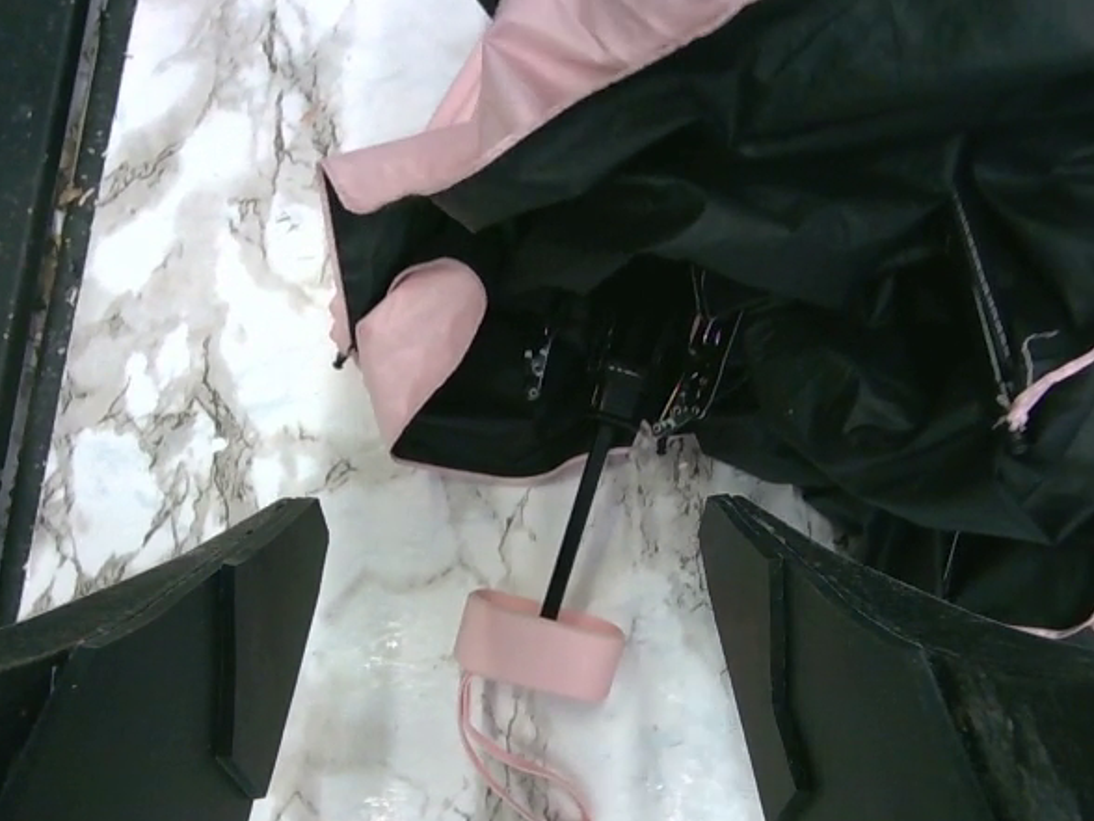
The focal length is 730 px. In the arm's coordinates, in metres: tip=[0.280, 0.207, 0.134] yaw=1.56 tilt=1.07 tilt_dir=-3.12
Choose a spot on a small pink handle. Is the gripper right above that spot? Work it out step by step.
Small pink handle: pixel (475, 741)
Where the gripper would land: (547, 540)
Gap right in the picture ≈ -0.027 m
Gap up in the picture ≈ -0.070 m
Picture right, in the arm's axes = (cos(yaw), sin(yaw)) = (cos(1.56), sin(1.56)) = (0.011, 1.000)
Picture up, in the arm's axes = (-sin(yaw), cos(yaw)) = (-1.000, 0.011)
Move = gap right × picture right + gap up × picture up = -0.027 × (0.011, 1.000) + (-0.070) × (-1.000, 0.011) = (0.070, -0.028) m
Goal = tip + move = (0.280, 0.207) + (0.070, -0.028) = (0.350, 0.179) m
Length of the move = √(0.070² + (-0.028)²) = 0.075 m
Lined up (within 0.02 m)? 0.075 ≥ 0.02, so no
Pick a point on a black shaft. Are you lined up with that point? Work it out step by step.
Black shaft: pixel (603, 440)
Where the gripper would land: (547, 540)
Gap right in the picture ≈ 0.021 m
Gap up in the picture ≈ 0.032 m
Picture right, in the arm's axes = (cos(yaw), sin(yaw)) = (cos(1.56), sin(1.56)) = (0.011, 1.000)
Picture up, in the arm's axes = (-sin(yaw), cos(yaw)) = (-1.000, 0.011)
Move = gap right × picture right + gap up × picture up = 0.021 × (0.011, 1.000) + 0.032 × (-1.000, 0.011) = (-0.032, 0.021) m
Goal = tip + move = (0.280, 0.207) + (-0.032, 0.021) = (0.248, 0.228) m
Length of the move = √((-0.032)² + 0.021²) = 0.038 m
Lined up (within 0.02 m)? 0.038 ≥ 0.02, so no
